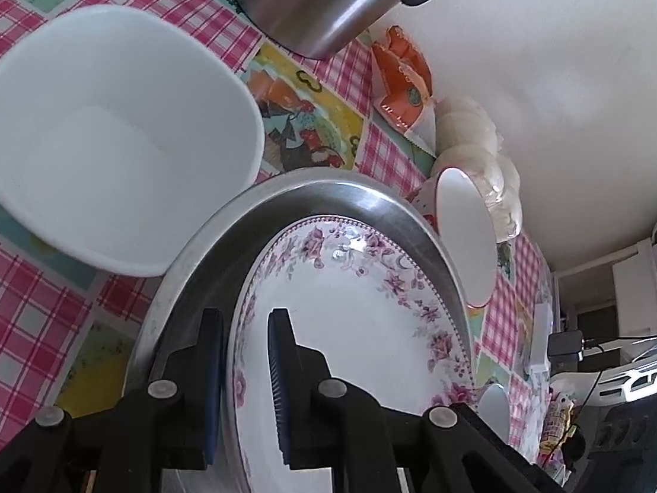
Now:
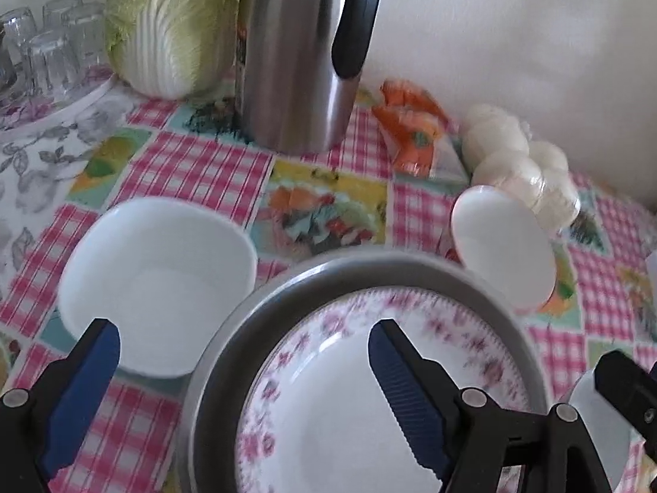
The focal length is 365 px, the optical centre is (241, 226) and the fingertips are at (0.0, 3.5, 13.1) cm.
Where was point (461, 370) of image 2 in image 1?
[409, 339]
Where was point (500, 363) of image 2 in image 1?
[449, 339]
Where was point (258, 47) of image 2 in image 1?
out of view
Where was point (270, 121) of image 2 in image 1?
[273, 2]
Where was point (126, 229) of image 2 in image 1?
[109, 36]
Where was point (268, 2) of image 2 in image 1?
out of view
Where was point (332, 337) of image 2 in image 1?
[309, 260]
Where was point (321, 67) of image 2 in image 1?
out of view
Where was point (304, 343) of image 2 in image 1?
[288, 253]
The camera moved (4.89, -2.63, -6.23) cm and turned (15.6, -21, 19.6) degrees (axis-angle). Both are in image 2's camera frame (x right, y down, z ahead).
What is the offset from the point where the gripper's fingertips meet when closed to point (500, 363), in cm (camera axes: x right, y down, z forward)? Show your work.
In image 1: (449, 339)
Lens distortion: significant, but it mostly cancels in the depth
With the camera's turn undone = (449, 339) rotated by (-15.6, 21, -19.6) degrees = (809, 380)
Parallax in x = 809 - 500 = 309 px
Pixels from centre = 809 - 241 = 568 px
Depth = (focal length * move right - pixels from centre * move ahead) / parallax = (365 * 4.89 - 568 * (-6.23)) / 309 = (1784.85 - (-3538.64)) / 309 = 5323.49 / 309 = 17.2 cm
Right of the camera: about 16.0 cm
Down from the camera: about 8.5 cm
From the fingertips = (right, down, depth) - fingertips = (16.0, 8.5, 17.2) - (0.0, 3.5, 13.1) = (16.0, 5.0, 4.1) cm
Would the fingertips close on that exact spot? no
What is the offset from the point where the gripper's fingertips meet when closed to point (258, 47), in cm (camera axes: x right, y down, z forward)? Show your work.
In image 1: out of view, so can't triangulate
Depth by eye: about 29.0 cm
Right of the camera: about 1.5 cm
Down from the camera: about -15.5 cm
From the fingertips = (right, down, depth) - fingertips = (1.5, -15.5, 29.0) - (0.0, 3.5, 13.1) = (1.5, -19.0, 15.9) cm
Would the fingertips close on that exact spot? no
